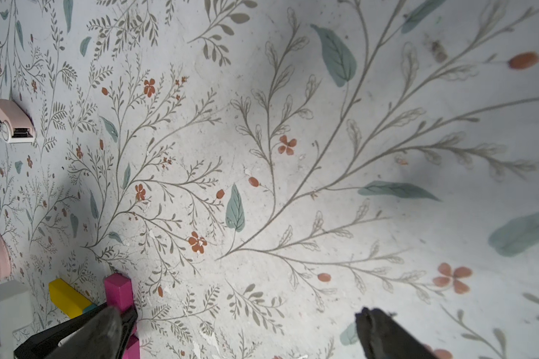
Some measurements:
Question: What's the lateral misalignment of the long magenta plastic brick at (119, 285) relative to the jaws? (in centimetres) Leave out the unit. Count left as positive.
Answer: 13.7

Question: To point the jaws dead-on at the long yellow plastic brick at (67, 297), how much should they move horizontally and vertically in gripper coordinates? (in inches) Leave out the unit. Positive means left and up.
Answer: (9.6, -7.6)

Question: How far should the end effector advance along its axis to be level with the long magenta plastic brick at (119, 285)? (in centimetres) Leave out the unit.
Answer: 12.6

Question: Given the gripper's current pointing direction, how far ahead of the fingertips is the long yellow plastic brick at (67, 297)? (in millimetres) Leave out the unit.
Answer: 169

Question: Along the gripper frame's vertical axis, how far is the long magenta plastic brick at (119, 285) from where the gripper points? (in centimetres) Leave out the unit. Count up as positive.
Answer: -12.2

